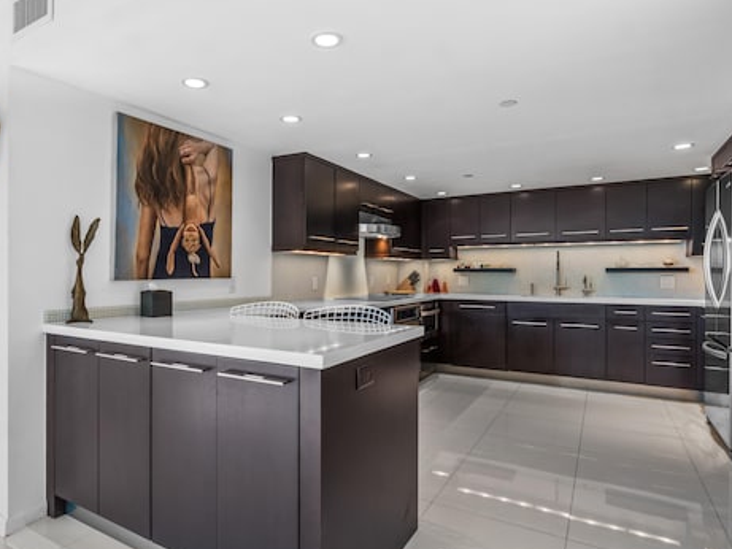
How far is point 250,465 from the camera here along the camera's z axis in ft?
5.29

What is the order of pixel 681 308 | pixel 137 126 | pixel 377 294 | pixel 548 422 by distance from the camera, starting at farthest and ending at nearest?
1. pixel 377 294
2. pixel 681 308
3. pixel 548 422
4. pixel 137 126

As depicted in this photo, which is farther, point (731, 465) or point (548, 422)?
point (548, 422)

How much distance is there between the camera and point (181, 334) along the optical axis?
1943 millimetres

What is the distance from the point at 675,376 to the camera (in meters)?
4.82

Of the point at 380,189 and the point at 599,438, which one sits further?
the point at 380,189

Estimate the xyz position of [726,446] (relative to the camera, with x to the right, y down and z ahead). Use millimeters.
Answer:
(2421, 1172, 3487)

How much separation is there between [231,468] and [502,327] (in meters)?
4.33

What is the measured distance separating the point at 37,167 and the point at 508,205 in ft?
16.3

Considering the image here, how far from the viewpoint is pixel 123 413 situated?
1943mm

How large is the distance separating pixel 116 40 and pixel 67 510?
2.24 m

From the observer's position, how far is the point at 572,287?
5.91m

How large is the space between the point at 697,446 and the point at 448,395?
6.23 ft

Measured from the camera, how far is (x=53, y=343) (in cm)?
217

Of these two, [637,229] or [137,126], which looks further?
[637,229]

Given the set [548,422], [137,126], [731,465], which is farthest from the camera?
[548,422]

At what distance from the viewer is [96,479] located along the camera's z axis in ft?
6.64

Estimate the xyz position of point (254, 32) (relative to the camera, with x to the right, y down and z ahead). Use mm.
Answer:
(-463, -993, 1910)

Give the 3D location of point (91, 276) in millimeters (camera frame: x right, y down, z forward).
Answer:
(-1500, 13, 2435)

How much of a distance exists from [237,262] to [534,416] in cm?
277

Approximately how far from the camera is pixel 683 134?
363 centimetres

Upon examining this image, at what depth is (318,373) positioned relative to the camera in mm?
1487

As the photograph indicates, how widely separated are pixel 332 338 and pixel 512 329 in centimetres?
404
